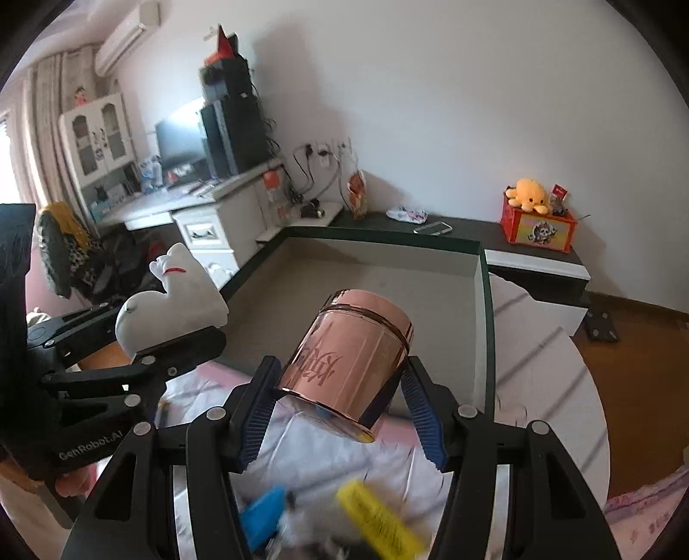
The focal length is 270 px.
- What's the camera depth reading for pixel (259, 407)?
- approx. 0.081m
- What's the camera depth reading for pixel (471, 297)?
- approx. 0.289m
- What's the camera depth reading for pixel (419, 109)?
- approx. 0.887m
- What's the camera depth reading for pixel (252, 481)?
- approx. 0.166m
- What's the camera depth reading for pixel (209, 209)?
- approx. 0.899m
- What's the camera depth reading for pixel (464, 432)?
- approx. 0.064m
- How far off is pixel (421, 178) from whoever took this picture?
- approx. 1.088m
